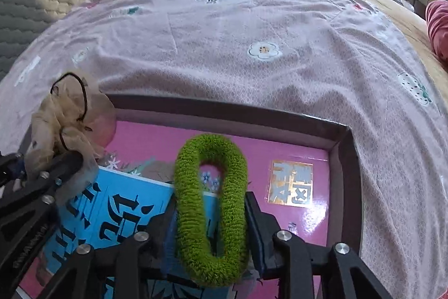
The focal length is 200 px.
How wide is the fuzzy green loop scrunchie, so I know how far to open the claw, in millimetres? Answer: 34 mm
Range to the fuzzy green loop scrunchie, in millimetres? Answer: 83 mm
